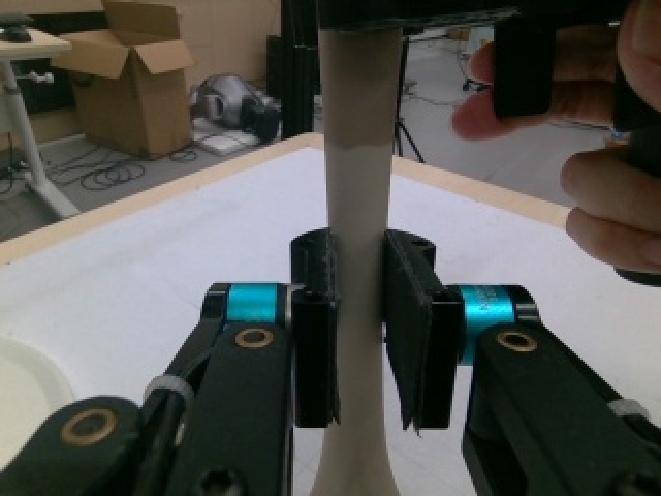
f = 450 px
less depth (pixel x=50, y=116 vs the spatula near x=354, y=257) - the spatula near x=354, y=257
viewer distance to pixel x=370, y=323 - 109 mm
Euclidean pixel x=155, y=191–the spatula near x=354, y=257 - 504 mm
pixel x=350, y=399 z distance from camera - 118 mm
farther of pixel x=42, y=315 and pixel x=275, y=63 - pixel x=275, y=63
